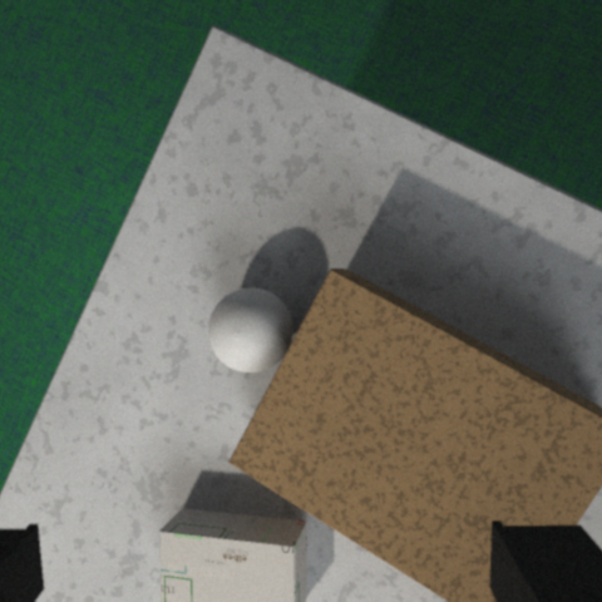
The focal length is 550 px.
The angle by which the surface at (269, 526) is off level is 90°.
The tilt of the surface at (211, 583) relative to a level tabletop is 0°.
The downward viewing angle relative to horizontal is 77°.
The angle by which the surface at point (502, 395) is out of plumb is 90°.
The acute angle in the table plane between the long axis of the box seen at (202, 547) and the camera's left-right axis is 0°.
